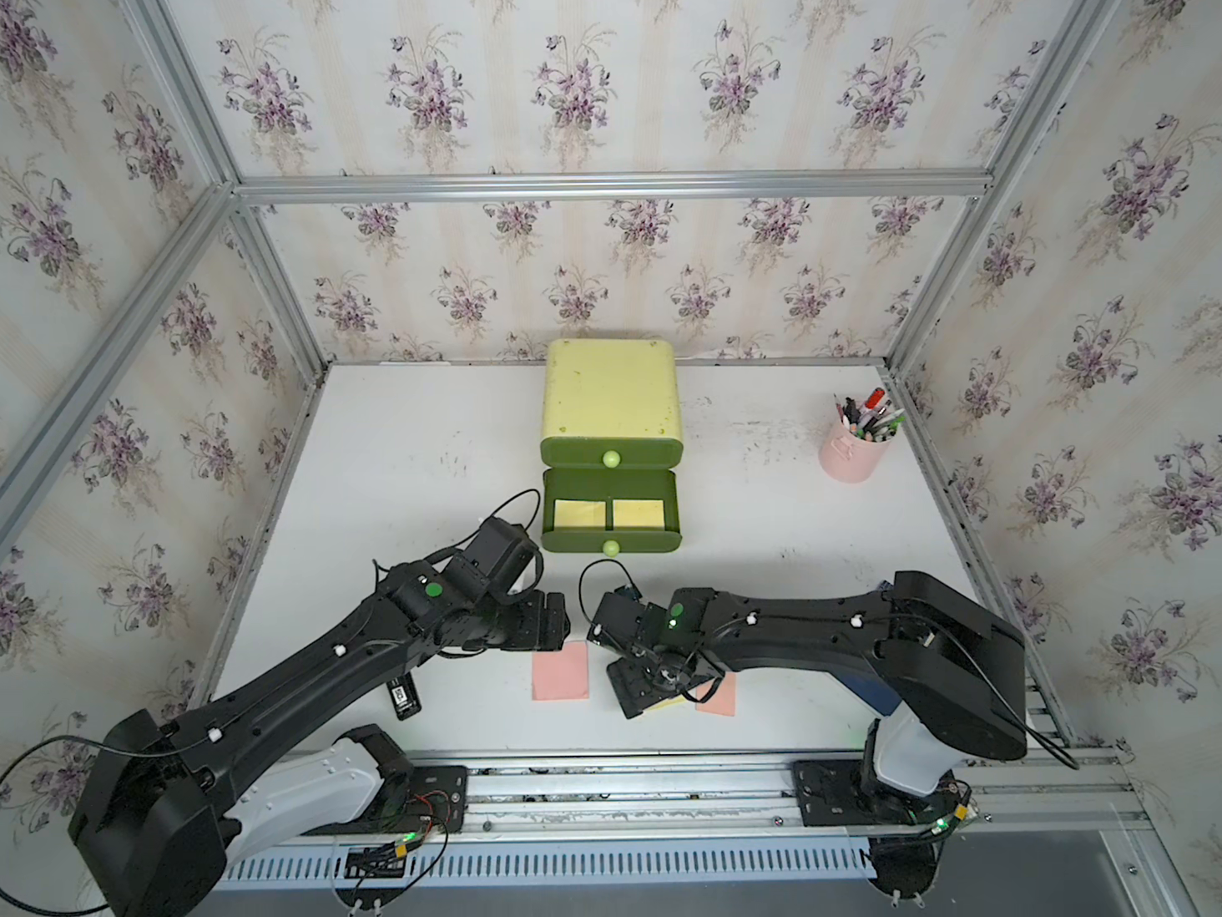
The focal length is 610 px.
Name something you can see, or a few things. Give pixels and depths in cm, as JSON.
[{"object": "pens in cup", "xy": [875, 418], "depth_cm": 101.5}]
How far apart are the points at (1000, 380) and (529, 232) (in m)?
0.83
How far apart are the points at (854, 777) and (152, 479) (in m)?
0.98
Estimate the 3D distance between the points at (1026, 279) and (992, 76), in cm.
30.0
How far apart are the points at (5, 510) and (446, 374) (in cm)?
74.0
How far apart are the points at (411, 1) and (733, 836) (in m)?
1.12
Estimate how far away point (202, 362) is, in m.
0.92
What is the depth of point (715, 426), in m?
1.14
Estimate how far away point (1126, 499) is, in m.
0.79
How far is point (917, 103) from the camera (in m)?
0.90
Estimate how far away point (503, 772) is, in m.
0.78
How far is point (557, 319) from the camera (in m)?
1.20
